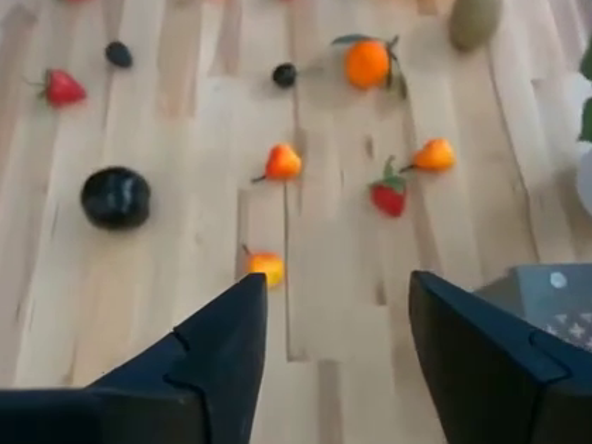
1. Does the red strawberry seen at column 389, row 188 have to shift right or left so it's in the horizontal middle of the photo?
Left.
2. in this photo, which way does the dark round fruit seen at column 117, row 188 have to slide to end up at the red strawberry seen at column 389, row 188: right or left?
Right.
